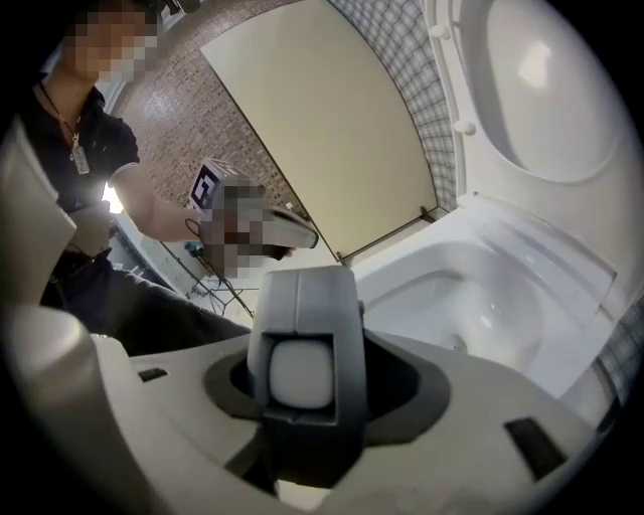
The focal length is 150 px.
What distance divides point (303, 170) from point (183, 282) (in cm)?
314.4

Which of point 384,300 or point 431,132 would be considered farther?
point 431,132

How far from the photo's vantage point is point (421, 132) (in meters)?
0.68

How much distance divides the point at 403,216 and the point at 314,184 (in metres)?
0.65

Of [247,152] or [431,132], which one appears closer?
[431,132]

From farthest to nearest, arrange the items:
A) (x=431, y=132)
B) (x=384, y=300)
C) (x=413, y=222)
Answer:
(x=413, y=222), (x=431, y=132), (x=384, y=300)

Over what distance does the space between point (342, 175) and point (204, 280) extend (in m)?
3.18

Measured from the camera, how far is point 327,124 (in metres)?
0.69

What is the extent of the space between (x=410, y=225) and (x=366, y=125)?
73.2 cm

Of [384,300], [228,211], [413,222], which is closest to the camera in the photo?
[228,211]

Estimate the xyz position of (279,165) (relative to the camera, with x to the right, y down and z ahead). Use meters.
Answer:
(-0.251, -0.518, 0.781)

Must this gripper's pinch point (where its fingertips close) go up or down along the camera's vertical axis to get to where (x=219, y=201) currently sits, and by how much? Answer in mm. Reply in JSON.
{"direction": "up", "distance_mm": 120}

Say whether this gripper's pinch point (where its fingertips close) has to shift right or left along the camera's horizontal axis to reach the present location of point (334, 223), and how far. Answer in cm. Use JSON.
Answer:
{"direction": "right", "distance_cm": 8.3}

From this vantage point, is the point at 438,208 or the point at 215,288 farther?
the point at 215,288

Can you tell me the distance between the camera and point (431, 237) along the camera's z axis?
0.911 ft

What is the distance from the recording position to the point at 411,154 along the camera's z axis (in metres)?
0.78

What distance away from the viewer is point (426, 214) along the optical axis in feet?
3.15

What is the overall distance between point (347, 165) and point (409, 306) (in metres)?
0.81

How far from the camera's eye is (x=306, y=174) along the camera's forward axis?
0.82 meters

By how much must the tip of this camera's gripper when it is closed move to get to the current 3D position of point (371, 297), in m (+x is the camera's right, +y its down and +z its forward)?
(0.116, 0.041, 0.218)

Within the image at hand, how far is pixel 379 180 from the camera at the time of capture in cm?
86.5

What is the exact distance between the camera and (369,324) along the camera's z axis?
353 mm

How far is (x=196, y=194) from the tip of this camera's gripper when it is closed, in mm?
225

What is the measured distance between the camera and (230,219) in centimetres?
17.3

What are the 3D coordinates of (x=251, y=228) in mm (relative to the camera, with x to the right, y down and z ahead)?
(-92, -34, 182)

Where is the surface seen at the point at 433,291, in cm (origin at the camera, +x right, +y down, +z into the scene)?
(26.9, 8.8, 31.8)

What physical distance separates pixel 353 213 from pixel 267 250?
0.82m
